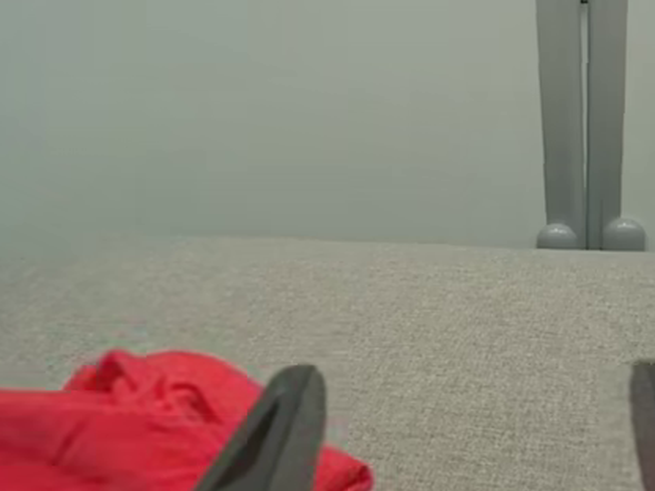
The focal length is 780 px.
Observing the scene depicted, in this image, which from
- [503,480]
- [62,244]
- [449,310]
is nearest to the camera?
[503,480]

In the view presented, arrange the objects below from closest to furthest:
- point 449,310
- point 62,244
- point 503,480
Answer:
1. point 503,480
2. point 449,310
3. point 62,244

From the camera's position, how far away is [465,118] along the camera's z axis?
698 millimetres

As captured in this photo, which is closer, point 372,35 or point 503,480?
point 503,480

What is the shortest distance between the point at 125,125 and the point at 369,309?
20.18 inches

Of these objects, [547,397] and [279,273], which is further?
[279,273]

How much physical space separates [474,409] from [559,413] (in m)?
0.03

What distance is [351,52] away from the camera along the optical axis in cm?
70.7

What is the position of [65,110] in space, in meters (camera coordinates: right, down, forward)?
(-0.257, -0.132, 0.839)

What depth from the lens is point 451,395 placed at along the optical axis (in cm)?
30.5

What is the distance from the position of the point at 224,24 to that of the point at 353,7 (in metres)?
0.12

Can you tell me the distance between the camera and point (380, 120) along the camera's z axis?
72.7 cm

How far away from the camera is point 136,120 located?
817mm

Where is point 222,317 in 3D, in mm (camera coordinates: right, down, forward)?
(-51, 36, 401)

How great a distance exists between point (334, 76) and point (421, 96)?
81 millimetres

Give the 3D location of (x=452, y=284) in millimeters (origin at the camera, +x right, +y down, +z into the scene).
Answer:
(65, 20, 398)

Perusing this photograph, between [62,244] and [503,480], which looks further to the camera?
[62,244]

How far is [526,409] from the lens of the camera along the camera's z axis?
0.29 meters

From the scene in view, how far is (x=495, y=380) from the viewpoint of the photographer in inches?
12.19

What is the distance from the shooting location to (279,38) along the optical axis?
723mm

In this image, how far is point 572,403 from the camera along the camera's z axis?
0.937 ft

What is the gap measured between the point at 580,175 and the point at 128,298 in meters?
0.42

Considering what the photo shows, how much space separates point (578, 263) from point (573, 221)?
0.32 m
